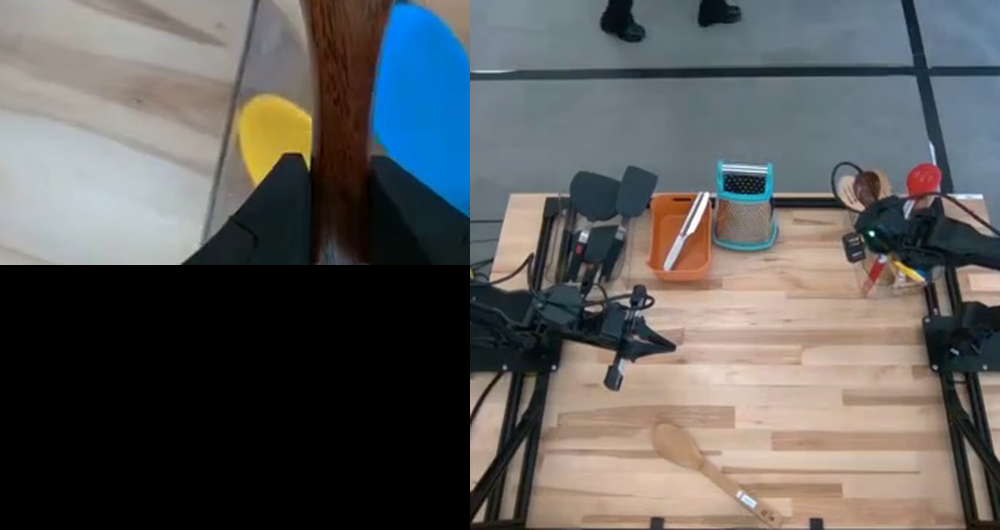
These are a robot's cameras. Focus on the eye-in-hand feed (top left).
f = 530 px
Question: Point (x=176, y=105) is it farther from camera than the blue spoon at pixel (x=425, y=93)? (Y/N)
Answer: Y

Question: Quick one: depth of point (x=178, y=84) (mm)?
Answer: 277 mm from the camera.

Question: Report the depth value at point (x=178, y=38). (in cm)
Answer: Looks like 28.5 cm.

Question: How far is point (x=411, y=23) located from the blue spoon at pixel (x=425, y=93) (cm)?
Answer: Somewhere around 2.6 cm.

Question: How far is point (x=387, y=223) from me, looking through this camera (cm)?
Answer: 7.9 cm or so.

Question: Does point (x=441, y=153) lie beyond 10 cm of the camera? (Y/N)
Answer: Y

